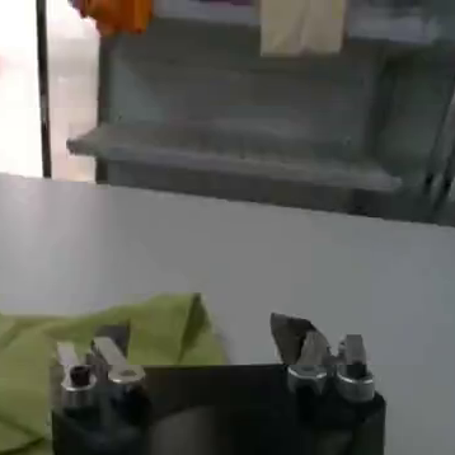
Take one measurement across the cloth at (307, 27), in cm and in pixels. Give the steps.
Real size ≈ 19.3 cm
Edges: (261, 27), (343, 27)
Size in the image = 343 − 261 = 82 px
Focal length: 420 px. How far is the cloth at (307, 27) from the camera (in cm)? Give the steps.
Distance from the camera = focal length × real size ÷ size in the image = 420 × 19.3 ÷ 82 = 98.9 cm
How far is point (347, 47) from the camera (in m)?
1.320
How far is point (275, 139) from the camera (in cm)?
139.1
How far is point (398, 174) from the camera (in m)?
1.167
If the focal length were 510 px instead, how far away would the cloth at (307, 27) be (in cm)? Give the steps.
Distance from the camera = focal length × real size ÷ size in the image = 510 × 19.3 ÷ 82 = 120.0 cm
